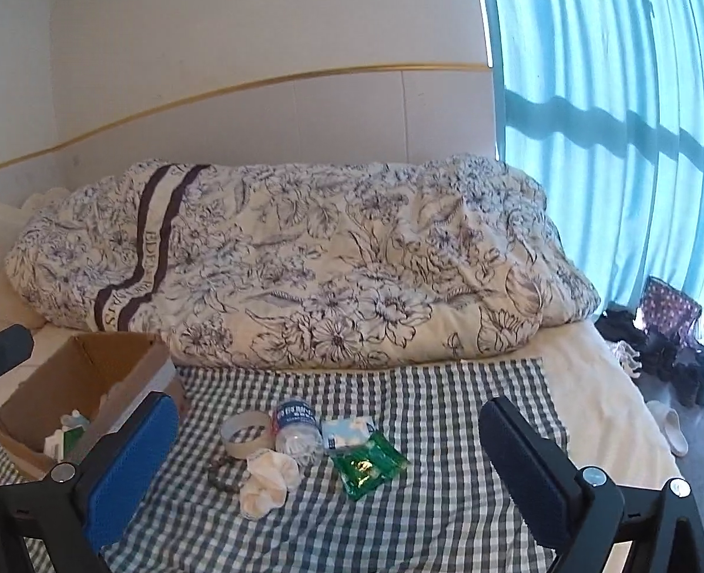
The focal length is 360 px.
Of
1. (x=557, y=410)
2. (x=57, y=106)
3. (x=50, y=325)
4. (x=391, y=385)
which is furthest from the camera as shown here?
(x=57, y=106)

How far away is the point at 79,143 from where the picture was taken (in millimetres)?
1335

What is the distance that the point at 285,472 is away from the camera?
40.4 cm

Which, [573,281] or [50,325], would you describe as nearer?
[573,281]

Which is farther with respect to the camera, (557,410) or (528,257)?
(528,257)

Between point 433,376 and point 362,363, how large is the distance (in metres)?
0.122

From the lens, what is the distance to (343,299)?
0.657 meters

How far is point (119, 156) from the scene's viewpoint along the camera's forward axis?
134.7 cm

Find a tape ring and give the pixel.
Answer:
(244, 433)

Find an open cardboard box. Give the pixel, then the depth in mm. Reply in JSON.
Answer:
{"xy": [37, 409], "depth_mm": 401}

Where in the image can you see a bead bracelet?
(217, 479)

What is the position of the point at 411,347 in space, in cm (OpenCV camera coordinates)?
(9.8, 10.0, 58.5)

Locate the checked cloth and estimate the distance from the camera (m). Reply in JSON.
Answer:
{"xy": [389, 532], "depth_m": 0.342}

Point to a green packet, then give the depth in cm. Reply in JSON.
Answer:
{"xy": [369, 466], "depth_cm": 41.9}

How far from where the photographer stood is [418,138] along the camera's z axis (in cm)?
121.1

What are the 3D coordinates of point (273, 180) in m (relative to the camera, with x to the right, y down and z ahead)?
(-0.208, -0.286, 0.931)

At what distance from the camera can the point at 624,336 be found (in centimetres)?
140.2

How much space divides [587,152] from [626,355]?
2.957 feet

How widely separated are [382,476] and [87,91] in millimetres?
1952

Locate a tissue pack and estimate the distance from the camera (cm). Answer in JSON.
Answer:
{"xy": [347, 430], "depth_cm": 47.4}

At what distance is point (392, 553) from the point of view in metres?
0.313

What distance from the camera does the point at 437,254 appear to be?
0.656m

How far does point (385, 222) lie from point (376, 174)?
0.179 metres
